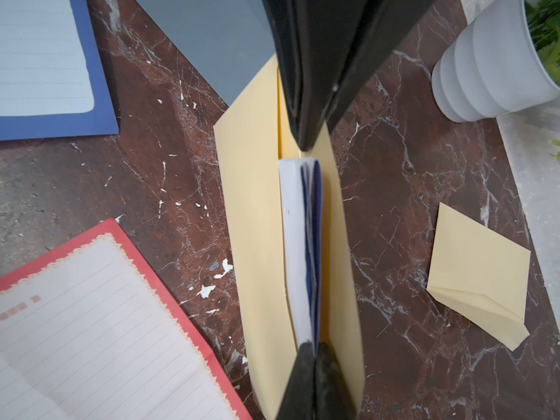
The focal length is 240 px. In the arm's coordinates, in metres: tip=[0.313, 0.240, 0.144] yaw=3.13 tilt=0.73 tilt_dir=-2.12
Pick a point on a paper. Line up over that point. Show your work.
Paper: pixel (480, 264)
Going straight down, the gripper lands at: (314, 353)
Gap right in the image ≈ 0.323 m
Gap up in the image ≈ 0.027 m
Image right, in the arm's axes = (cos(yaw), sin(yaw)) = (cos(3.13), sin(3.13)) = (-1.000, 0.012)
Image up, in the arm's axes = (-sin(yaw), cos(yaw)) = (-0.012, -1.000)
Move = gap right * image right + gap up * image up = 0.323 * (-1.000, 0.012) + 0.027 * (-0.012, -1.000) = (-0.323, -0.023) m
Goal = tip + move = (0.313, 0.240) + (-0.323, -0.023) = (-0.010, 0.217) m
Length of the move = sqrt((-0.323)^2 + (-0.023)^2) = 0.324 m
Lined up to begin with (within 0.02 m)? 0.324 >= 0.02, so no
